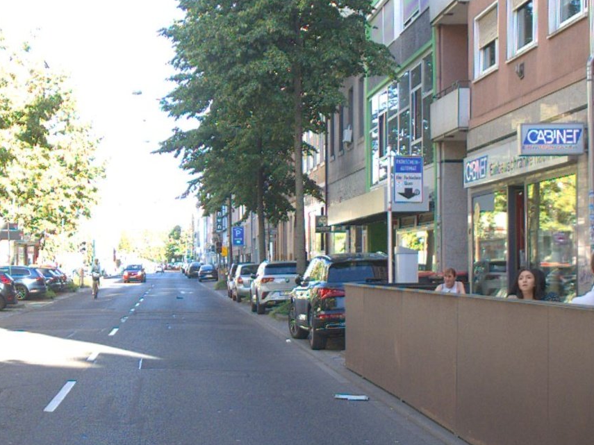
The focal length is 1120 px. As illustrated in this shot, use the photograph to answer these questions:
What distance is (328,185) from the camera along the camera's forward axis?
1918 inches

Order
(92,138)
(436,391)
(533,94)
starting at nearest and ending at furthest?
1. (436,391)
2. (533,94)
3. (92,138)

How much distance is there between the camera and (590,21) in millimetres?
19142

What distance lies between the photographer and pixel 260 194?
4313 cm

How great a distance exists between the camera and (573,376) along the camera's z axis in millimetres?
7504

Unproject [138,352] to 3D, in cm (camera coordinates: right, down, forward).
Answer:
(-262, 205, 1834)

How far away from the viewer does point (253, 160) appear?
40.6m

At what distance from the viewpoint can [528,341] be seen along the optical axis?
846cm

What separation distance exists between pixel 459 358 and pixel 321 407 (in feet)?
7.05

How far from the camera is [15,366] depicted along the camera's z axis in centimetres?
1630

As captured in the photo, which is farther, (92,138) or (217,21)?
(92,138)

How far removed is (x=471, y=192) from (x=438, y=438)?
16.4 m

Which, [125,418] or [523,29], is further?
[523,29]

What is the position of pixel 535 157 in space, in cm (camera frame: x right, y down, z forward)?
(436, -113, 2116)

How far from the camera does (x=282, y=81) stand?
98.8 ft

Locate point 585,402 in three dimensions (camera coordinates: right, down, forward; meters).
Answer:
(1.82, 1.09, 7.28)

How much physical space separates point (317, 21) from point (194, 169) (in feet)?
48.8

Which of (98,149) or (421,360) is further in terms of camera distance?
(98,149)

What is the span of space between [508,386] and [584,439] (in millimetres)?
1569

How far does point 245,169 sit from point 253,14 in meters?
12.3

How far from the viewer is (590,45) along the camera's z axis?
19158mm

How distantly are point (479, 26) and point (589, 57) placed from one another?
7045mm

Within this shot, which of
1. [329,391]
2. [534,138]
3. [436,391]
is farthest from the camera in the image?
[534,138]
